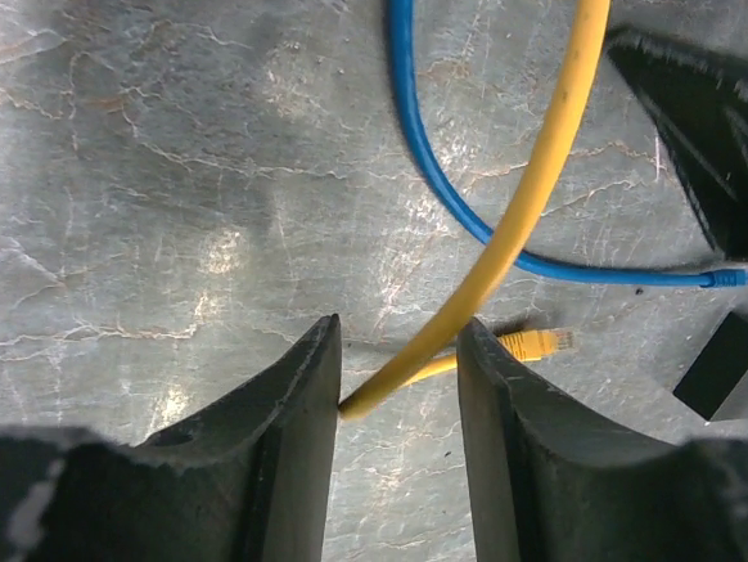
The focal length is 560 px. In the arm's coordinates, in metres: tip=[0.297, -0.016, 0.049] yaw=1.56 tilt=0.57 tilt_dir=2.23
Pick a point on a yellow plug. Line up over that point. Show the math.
Yellow plug: at (531, 344)
Where the gripper would land: (340, 252)
Error right in the image ≈ 0.087 m
Error up in the image ≈ -0.070 m
Image right, in the arm's axes = (cos(yaw), sin(yaw)) = (cos(1.56), sin(1.56)) = (0.011, 1.000)
Image up, in the arm's axes = (-sin(yaw), cos(yaw)) = (-1.000, 0.011)
Move = error right · image right + error up · image up = 0.087 · (0.011, 1.000) + (-0.070) · (-1.000, 0.011) = (0.071, 0.086) m
Goal = tip + move = (0.297, -0.016) + (0.071, 0.086) = (0.368, 0.070) m
Length of the move = √(0.071² + 0.086²) = 0.112 m
Lined up before the move (within 0.02 m)? 0.112 ≥ 0.02, so no
